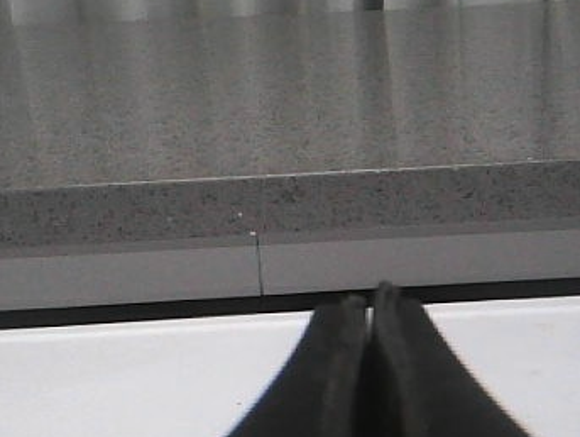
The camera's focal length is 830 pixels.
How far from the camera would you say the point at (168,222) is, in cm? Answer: 52.8 cm or so.
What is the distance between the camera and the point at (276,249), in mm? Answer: Close to 541 mm.
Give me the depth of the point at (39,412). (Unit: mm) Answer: It's roughly 476 mm from the lens.
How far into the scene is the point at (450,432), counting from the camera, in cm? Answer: 8.3 cm from the camera.
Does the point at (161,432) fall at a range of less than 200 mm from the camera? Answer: no
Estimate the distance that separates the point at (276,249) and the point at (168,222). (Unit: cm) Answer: Best guess: 7.0 cm.
